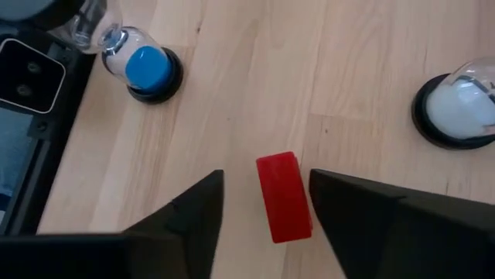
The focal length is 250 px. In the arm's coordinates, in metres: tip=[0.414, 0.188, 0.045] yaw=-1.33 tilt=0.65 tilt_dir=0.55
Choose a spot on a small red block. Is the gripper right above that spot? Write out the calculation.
Small red block: at (284, 196)
Spot straight below the gripper: (270, 181)
Error right in the image ≈ 0.006 m
Error up in the image ≈ -0.007 m
Image right, in the arm's axes = (cos(yaw), sin(yaw)) = (cos(-1.33), sin(-1.33)) = (0.238, -0.971)
Image up, in the arm's axes = (-sin(yaw), cos(yaw)) = (0.971, 0.238)
Move = error right × image right + error up × image up = 0.006 × (0.238, -0.971) + (-0.007) × (0.971, 0.238) = (-0.005, -0.007) m
Goal = tip + move = (0.414, 0.188) + (-0.005, -0.007) = (0.409, 0.181) m
Length of the move = √((-0.005)² + (-0.007)²) = 0.009 m
Lined up (within 0.02 m)? 0.009 < 0.02, so yes
